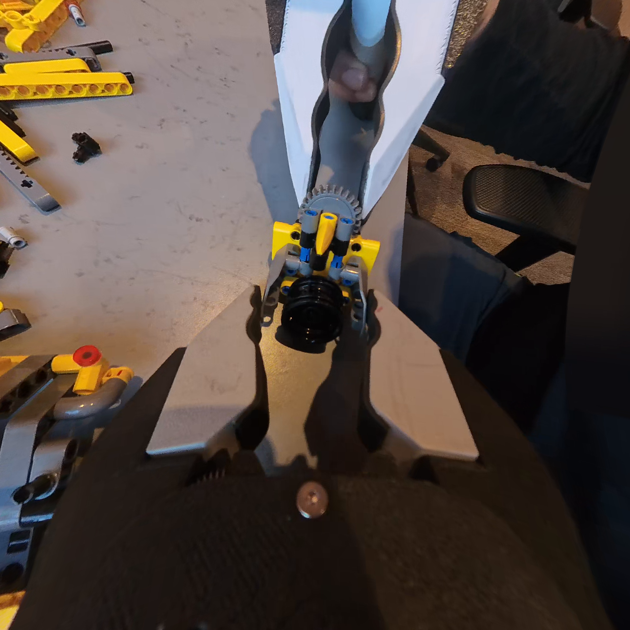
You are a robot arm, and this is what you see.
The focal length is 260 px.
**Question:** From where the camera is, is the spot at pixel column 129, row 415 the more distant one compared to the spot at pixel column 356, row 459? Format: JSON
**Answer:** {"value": false}

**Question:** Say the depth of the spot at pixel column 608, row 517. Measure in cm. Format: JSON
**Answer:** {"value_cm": 16.3}

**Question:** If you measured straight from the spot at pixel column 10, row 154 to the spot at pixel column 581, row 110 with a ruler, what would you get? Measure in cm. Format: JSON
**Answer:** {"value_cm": 42.5}

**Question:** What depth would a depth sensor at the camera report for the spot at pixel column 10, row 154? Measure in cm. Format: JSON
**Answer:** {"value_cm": 13.6}

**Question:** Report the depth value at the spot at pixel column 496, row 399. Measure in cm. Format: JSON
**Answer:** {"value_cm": 23.6}

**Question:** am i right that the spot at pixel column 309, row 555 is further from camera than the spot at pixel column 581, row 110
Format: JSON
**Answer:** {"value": false}

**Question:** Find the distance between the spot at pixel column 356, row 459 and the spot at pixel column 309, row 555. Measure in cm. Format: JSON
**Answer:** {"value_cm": 11.0}

